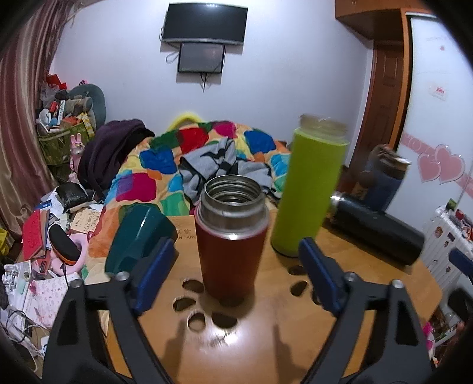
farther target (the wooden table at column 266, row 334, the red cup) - the wooden table
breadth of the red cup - 5.4 cm
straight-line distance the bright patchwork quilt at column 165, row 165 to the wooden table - 67.6 cm
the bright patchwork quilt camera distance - 68.7 cm
